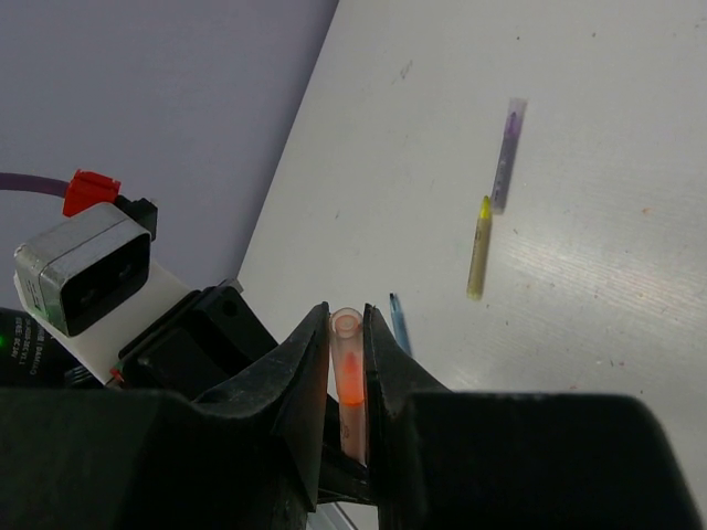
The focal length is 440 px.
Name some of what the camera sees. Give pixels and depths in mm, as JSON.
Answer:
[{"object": "translucent cap", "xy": [348, 369], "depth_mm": 151}]

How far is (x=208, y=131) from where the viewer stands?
71.7 centimetres

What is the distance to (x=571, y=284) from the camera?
36.5 cm

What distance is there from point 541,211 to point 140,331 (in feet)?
1.124

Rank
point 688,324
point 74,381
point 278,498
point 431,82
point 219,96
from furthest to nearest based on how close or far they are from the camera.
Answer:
1. point 219,96
2. point 431,82
3. point 688,324
4. point 74,381
5. point 278,498

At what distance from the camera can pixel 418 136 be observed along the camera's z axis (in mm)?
537

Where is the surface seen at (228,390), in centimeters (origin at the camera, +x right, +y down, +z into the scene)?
(-2.5, 2.4, 8.0)

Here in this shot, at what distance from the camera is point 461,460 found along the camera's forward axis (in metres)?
0.032

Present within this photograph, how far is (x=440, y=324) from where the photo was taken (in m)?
0.452

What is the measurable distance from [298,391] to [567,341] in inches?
13.10

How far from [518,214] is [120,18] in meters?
0.602

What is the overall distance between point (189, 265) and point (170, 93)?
284mm

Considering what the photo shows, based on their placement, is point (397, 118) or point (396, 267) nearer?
point (396, 267)

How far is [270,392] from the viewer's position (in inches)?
3.07

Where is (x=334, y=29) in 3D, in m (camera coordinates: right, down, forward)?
(-0.049, -0.401, 0.743)

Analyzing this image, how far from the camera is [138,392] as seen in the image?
3.6 cm

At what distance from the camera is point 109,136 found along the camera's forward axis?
636 millimetres

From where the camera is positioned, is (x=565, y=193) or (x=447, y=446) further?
(x=565, y=193)
